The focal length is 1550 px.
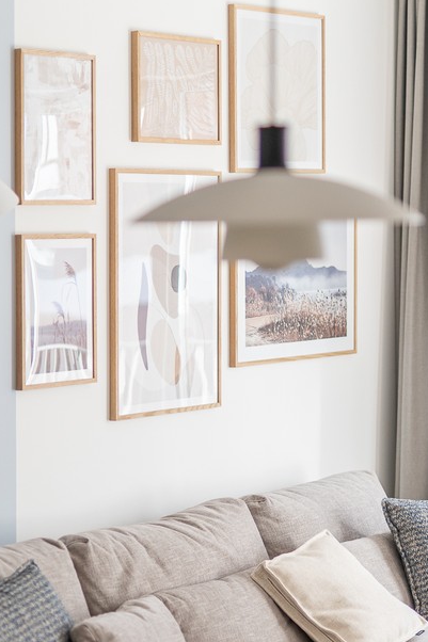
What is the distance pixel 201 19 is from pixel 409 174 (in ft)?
4.13

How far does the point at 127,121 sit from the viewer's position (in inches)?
185

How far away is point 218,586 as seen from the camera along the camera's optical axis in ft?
14.2

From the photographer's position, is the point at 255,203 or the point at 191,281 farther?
the point at 191,281

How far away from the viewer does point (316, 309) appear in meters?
5.51

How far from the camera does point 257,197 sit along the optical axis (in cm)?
190

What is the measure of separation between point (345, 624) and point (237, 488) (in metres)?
0.86

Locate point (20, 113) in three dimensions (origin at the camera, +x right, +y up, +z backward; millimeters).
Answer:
(-530, 567, -4299)

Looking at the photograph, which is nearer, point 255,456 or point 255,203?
point 255,203

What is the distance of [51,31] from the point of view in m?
4.43

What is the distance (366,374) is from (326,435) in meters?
0.36

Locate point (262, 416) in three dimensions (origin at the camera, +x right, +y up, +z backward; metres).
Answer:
(0.16, -0.33, -5.28)

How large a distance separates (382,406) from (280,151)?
3942 millimetres

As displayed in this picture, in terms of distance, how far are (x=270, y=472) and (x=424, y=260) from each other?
1099 mm

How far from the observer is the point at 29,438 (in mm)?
4351

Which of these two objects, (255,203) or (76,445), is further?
(76,445)

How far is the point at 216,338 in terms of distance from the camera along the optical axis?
5030 mm

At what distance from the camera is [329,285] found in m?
5.57

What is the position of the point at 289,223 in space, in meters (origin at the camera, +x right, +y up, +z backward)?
(0.10, 0.12, -1.98)

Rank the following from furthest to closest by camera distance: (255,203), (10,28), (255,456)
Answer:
(255,456), (10,28), (255,203)

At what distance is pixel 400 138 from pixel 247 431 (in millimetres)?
1432

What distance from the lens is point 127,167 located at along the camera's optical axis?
468 cm

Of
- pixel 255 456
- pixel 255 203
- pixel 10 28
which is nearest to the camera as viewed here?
pixel 255 203
